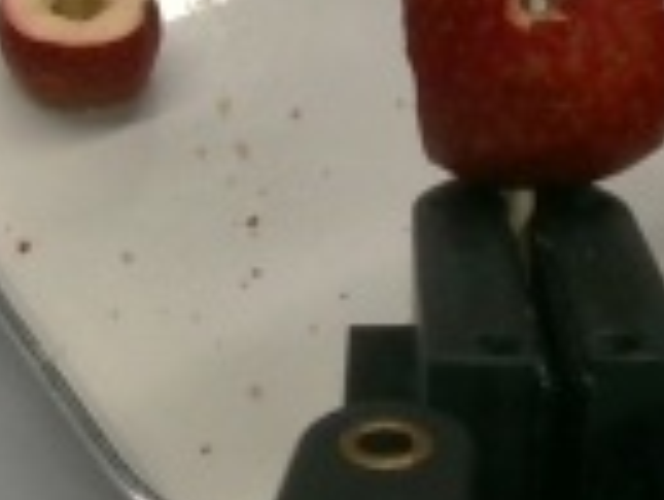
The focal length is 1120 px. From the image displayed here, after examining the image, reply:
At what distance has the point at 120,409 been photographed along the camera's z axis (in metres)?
0.170

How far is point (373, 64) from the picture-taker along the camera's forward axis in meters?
0.230

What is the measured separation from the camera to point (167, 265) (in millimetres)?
188

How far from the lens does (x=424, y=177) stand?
8.34 inches

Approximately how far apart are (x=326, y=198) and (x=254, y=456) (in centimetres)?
5.4

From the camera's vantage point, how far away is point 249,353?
18.0 centimetres

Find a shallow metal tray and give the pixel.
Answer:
[100, 430]

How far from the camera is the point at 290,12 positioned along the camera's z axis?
0.237 metres

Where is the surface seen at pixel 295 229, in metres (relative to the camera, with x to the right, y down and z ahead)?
(-0.006, -0.004, 0.198)

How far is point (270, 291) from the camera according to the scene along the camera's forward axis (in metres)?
0.189

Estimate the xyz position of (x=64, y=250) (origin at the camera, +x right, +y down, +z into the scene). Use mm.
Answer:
(-44, 0, 187)

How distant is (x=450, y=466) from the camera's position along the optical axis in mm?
69
